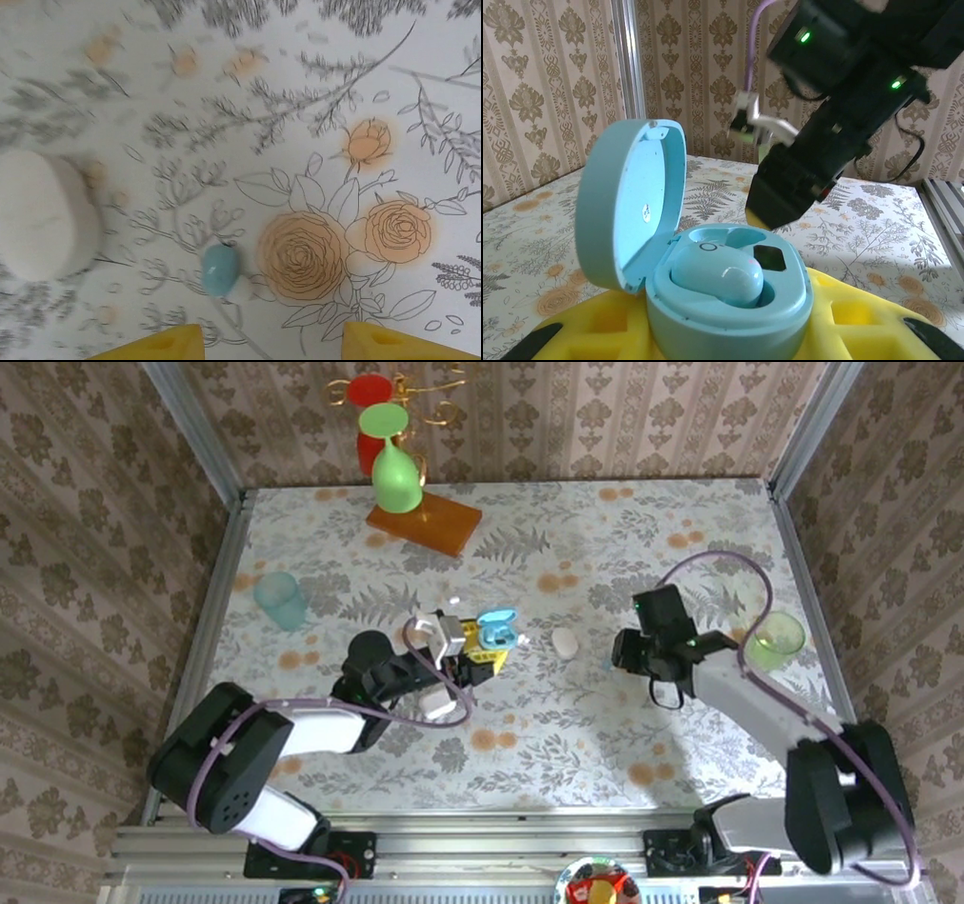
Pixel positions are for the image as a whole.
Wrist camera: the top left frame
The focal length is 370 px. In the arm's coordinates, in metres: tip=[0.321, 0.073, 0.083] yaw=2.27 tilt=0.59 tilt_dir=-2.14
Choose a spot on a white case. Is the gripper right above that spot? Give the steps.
White case: pixel (38, 214)
Spot straight below the gripper: (302, 301)
Offset right in the image ≈ -0.108 m
Offset up in the image ≈ 0.038 m
Image right, in the arm's axes = (cos(yaw), sin(yaw)) = (cos(2.27), sin(2.27)) = (-0.644, 0.765)
Image up, in the arm's axes = (-sin(yaw), cos(yaw)) = (-0.765, -0.644)
Move = offset right · image right + offset up · image up = -0.108 · (-0.644, 0.765) + 0.038 · (-0.765, -0.644) = (0.040, -0.107) m
Goal = tip + move = (0.321, 0.073) + (0.040, -0.107) = (0.361, -0.034) m
Length of the move = √(0.040² + (-0.107)²) = 0.114 m
Lined up (within 0.02 m)? 0.114 ≥ 0.02, so no
